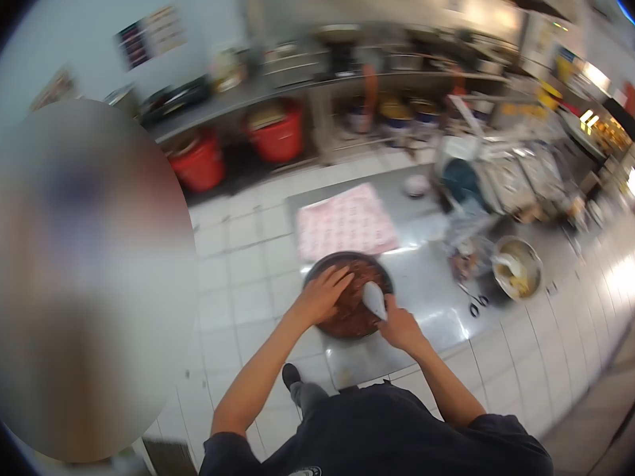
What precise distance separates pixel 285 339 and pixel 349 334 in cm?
21.2

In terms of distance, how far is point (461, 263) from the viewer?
26.72 inches

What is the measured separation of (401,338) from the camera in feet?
1.378

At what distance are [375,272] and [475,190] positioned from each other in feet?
1.471

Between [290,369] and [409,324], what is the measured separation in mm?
1158

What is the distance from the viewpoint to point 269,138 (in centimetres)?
191.3

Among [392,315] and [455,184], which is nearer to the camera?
[392,315]

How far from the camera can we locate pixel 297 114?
1728mm

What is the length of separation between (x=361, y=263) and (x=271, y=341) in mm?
326

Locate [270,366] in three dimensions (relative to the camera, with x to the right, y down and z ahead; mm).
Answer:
(-88, 234, 394)

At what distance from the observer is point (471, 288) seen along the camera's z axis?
665 mm

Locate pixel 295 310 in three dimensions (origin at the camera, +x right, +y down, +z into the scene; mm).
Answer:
(-43, 141, 463)

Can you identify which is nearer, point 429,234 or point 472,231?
point 472,231

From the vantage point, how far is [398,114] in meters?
2.048

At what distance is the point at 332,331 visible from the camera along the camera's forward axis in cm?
57.2

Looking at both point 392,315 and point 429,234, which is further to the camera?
point 429,234

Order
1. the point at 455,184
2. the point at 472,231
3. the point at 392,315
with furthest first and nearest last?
the point at 455,184
the point at 472,231
the point at 392,315

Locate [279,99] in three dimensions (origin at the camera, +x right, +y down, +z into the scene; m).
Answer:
(-0.308, -1.071, 1.659)

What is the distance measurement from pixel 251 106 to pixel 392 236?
5.779ft

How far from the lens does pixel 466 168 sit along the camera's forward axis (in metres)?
0.713

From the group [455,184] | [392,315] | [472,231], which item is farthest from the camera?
[455,184]

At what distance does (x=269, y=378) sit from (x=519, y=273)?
0.839 metres

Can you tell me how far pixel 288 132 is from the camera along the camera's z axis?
6.137 ft
